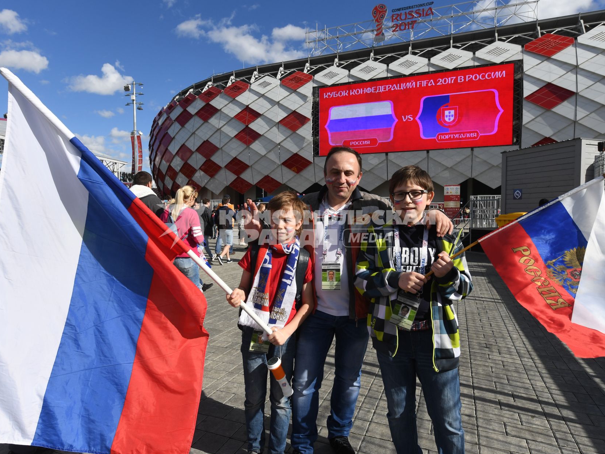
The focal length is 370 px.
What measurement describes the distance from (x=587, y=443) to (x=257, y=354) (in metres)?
2.35

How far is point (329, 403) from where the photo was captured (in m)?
3.12

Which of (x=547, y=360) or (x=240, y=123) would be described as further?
(x=240, y=123)

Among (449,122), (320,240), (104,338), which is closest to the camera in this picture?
(104,338)

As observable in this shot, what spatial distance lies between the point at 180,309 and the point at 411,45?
3386 cm

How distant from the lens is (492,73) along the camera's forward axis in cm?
1780

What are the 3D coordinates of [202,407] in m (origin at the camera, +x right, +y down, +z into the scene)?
(-0.80, 1.45, 2.99)

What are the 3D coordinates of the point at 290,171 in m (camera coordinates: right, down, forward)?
(-1.09, -4.79, 32.31)

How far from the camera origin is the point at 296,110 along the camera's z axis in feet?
104

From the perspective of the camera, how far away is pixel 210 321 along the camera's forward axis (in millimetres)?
5403

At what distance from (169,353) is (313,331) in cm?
82

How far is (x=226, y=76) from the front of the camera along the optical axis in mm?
38641

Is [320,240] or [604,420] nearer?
[320,240]

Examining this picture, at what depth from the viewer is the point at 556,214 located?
86.1 inches

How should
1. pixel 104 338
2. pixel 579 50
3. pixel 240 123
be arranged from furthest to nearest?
pixel 240 123
pixel 579 50
pixel 104 338

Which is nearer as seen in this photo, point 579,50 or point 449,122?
point 449,122

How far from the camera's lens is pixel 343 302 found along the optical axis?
2.24 meters

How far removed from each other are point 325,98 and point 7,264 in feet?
68.5

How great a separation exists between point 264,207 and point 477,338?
943 centimetres

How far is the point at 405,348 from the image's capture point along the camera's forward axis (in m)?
1.97

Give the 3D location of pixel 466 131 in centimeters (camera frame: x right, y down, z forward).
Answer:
(813, -475, 1876)

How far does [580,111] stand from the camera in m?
25.1

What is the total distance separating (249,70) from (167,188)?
16100mm
